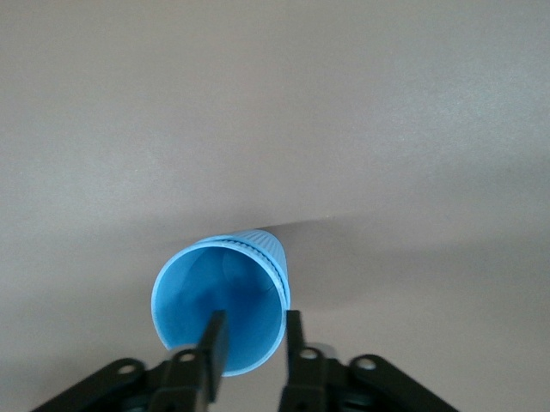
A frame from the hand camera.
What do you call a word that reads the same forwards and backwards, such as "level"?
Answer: A palindrome
Is the cups near (x=219, y=300) out past 57 cm from the camera?
Answer: no
Camera-to-spot at (x=453, y=323) range? No need to be exact.
Answer: 30 cm
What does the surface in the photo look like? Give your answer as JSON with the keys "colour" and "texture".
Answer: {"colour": "grey", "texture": "smooth"}
which is nearer, the spot at (x=215, y=323) or the spot at (x=383, y=80)
Answer: the spot at (x=215, y=323)
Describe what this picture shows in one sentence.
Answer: A light blue cup with a ridged outer side sits on a plain grey surface, with the two black fingers of a gripper reaching in from the bottom edge.
Estimate the camera's range to the spot at (x=382, y=173). No need to be exact.
Answer: 29 cm
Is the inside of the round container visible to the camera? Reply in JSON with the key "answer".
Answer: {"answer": "yes"}
